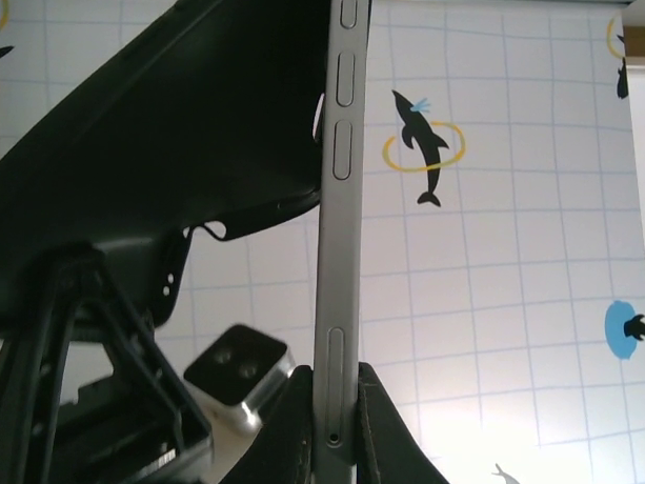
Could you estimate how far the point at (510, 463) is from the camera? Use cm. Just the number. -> 62.2
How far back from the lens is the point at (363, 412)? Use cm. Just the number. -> 7.0
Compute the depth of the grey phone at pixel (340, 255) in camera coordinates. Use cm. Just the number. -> 8.4
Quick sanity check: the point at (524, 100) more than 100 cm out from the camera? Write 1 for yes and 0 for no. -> 0
